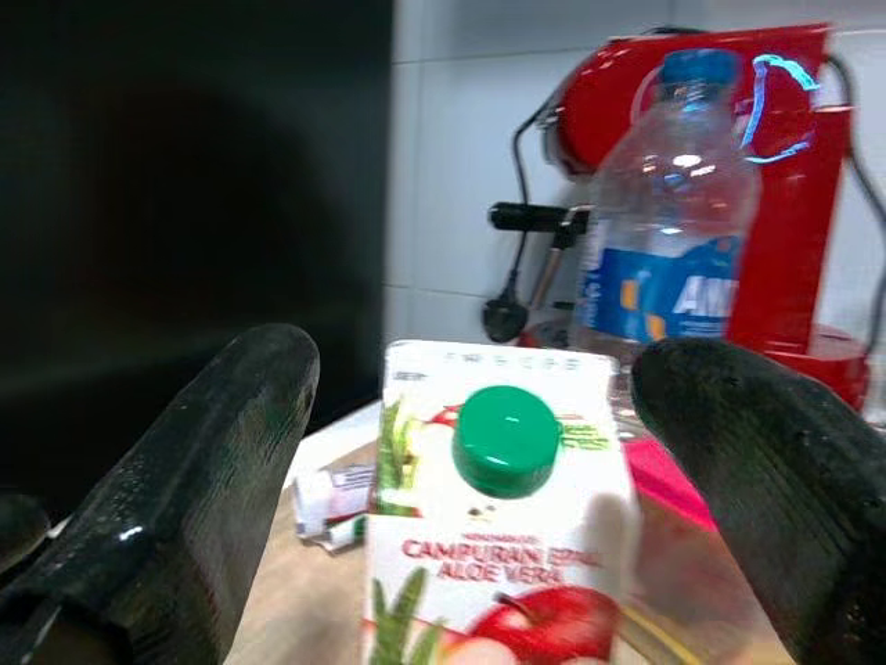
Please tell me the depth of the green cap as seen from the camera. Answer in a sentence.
The green cap sits 13.9 centimeters from the camera.

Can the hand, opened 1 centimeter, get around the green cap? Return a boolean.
false

